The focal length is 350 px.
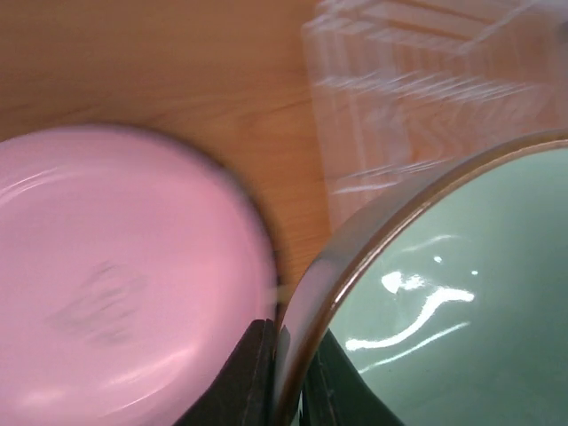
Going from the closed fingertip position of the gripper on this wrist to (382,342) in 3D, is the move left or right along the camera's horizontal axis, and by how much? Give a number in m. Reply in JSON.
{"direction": "right", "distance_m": 0.037}

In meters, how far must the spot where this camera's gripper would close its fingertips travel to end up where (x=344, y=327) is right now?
0.04

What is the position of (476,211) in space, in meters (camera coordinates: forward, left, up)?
(0.111, -0.063, 0.001)

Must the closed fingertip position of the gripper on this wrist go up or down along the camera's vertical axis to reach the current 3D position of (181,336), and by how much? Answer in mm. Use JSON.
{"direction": "down", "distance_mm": 48}

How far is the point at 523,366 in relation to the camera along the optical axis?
0.408 ft

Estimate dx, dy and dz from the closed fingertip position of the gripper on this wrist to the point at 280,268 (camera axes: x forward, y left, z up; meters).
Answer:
(0.234, 0.002, -0.017)

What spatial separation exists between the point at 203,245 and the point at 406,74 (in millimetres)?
364

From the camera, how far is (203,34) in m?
0.32

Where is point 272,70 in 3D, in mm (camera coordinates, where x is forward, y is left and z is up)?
(349, 9, 145)

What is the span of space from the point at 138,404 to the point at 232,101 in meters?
0.25

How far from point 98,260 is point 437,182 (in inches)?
8.04

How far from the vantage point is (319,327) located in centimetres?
7.1

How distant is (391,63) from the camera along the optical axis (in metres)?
0.44

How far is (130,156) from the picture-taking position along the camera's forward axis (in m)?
0.21

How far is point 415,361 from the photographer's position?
0.13 meters

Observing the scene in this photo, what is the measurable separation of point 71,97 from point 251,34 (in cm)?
17.8

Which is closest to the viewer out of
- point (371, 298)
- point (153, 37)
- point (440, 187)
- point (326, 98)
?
point (440, 187)

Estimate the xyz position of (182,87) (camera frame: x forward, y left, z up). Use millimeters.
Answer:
(302, 86, 111)

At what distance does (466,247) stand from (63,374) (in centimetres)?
22.1

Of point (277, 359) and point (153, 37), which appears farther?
point (153, 37)

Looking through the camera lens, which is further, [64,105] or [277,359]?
[64,105]

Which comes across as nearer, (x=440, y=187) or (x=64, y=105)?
(x=440, y=187)

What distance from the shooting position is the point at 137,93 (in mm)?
282

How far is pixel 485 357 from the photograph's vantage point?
128 mm

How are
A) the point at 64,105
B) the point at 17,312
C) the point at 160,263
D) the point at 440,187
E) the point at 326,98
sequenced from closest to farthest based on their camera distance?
the point at 440,187
the point at 17,312
the point at 160,263
the point at 64,105
the point at 326,98

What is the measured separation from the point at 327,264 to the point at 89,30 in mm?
291

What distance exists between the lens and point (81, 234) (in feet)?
0.68
